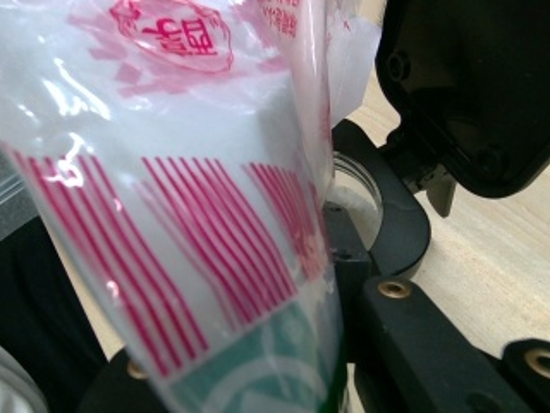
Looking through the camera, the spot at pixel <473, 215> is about 20.5 cm away.
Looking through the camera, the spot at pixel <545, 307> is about 17.6 cm away.
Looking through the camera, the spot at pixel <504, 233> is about 19.7 cm away.
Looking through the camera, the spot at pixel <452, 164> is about 12.2 cm away.
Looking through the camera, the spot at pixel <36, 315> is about 30.0 cm away.
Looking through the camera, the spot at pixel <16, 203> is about 116.6 cm away.
